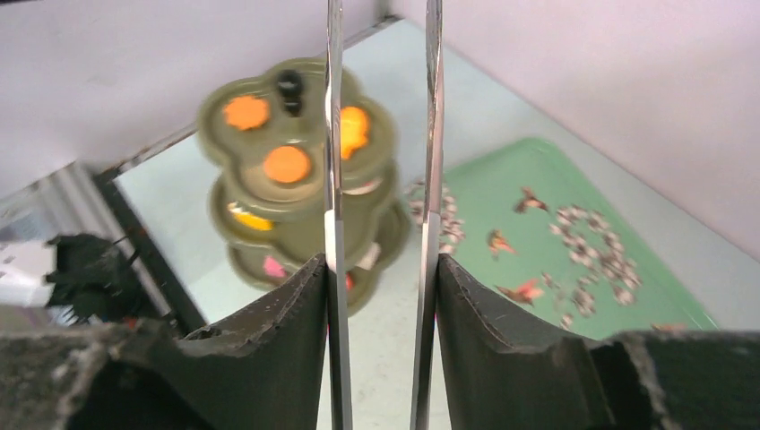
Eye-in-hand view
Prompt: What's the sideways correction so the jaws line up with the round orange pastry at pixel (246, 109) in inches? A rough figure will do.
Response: The lateral offset of the round orange pastry at pixel (246, 109) from the gripper fingertips is 6 in to the left.

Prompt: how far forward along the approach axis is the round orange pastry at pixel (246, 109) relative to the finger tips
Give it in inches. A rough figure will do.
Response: The round orange pastry at pixel (246, 109) lies ahead of the gripper tips, along the gripper axis, by 10 in.

